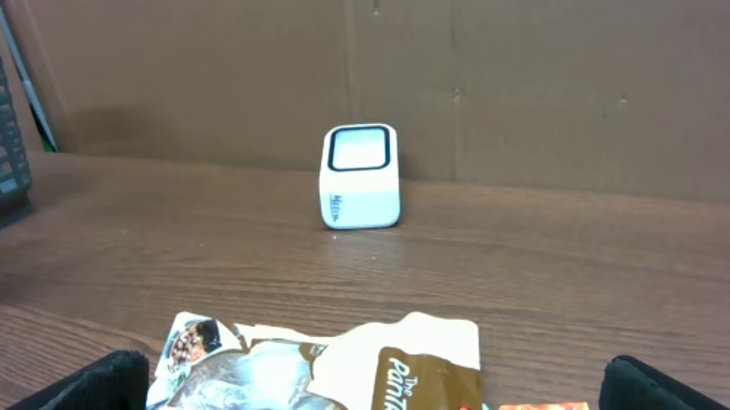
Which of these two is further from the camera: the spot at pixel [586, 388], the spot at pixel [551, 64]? The spot at pixel [551, 64], by depth.
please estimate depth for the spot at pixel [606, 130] It's about 54.2cm away.
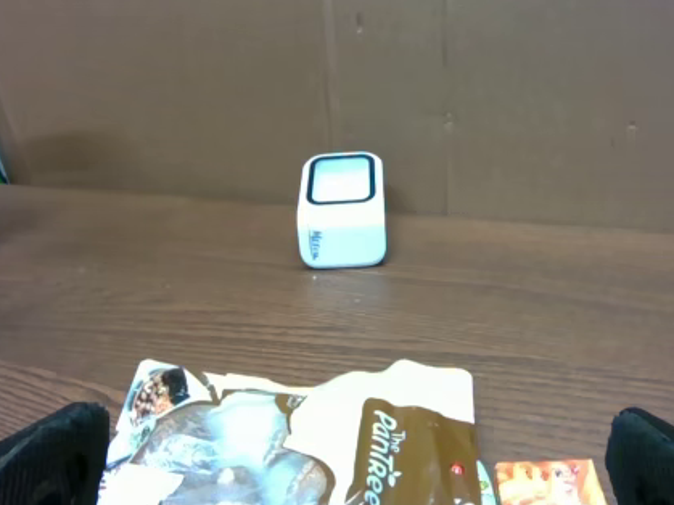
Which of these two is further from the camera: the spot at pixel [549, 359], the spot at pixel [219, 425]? The spot at pixel [549, 359], by depth.
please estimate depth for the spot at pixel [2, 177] It's about 100.4cm away.
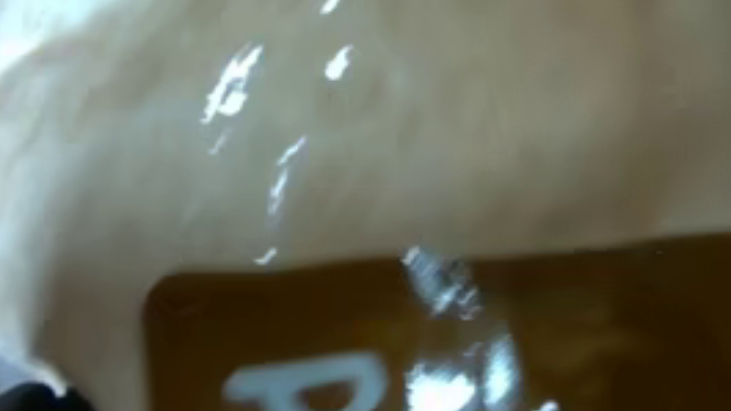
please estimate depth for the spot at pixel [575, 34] It's about 8.7cm away.
